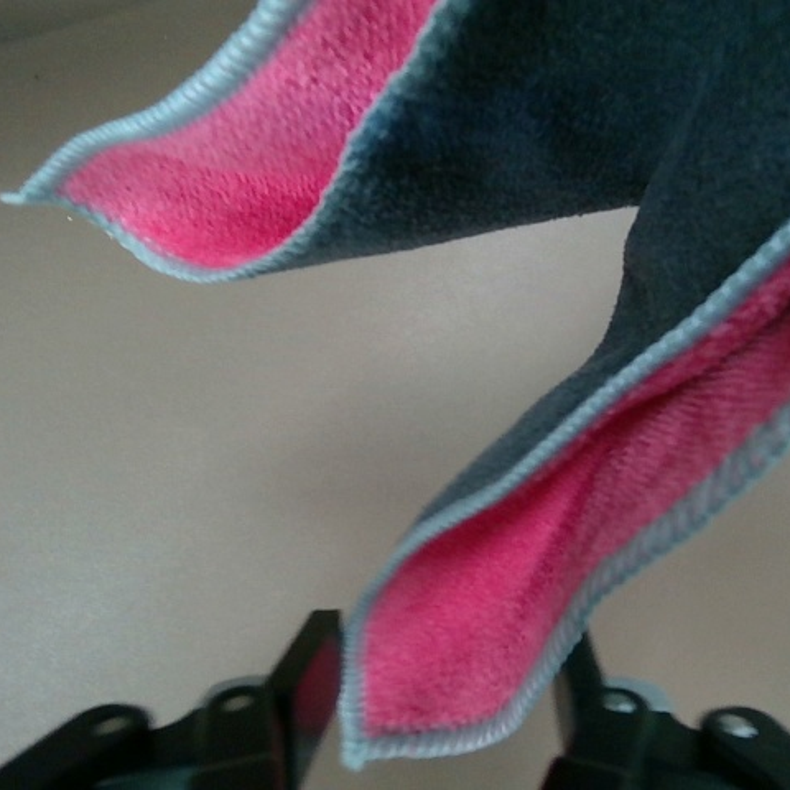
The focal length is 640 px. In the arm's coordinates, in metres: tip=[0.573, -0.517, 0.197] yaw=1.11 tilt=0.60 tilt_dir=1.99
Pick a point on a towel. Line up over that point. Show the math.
Towel: at (468, 660)
Spot straight below the gripper: (447, 643)
Offset right in the picture ≈ 0.003 m
Offset up in the picture ≈ -0.004 m
Picture right, in the arm's axes = (cos(yaw), sin(yaw)) = (cos(1.11), sin(1.11)) = (0.445, 0.896)
Picture up, in the arm's axes = (-sin(yaw), cos(yaw)) = (-0.896, 0.445)
Move = offset right × picture right + offset up × picture up = 0.003 × (0.445, 0.896) + (-0.004) × (-0.896, 0.445) = (0.005, 0.001) m
Goal = tip + move = (0.573, -0.517) + (0.005, 0.001) = (0.578, -0.516) m
Distance to move = √(0.005² + 0.001²) = 0.005 m
Lined up before the move (within 0.02 m)? 0.005 < 0.02, so yes
